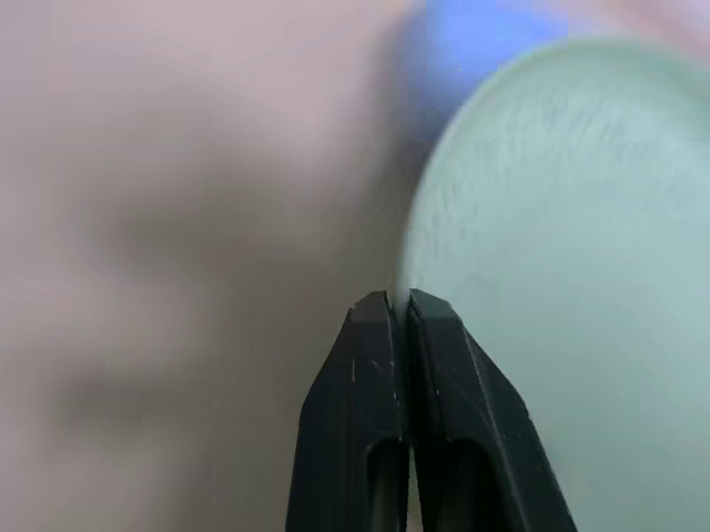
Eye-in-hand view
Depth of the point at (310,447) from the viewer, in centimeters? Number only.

6.0

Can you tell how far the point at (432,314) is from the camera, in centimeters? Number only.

8.2

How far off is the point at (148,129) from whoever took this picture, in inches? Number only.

5.6

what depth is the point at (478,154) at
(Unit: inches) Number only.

5.2

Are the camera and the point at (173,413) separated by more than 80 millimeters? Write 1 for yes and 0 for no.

1

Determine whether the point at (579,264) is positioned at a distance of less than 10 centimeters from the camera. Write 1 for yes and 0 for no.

0

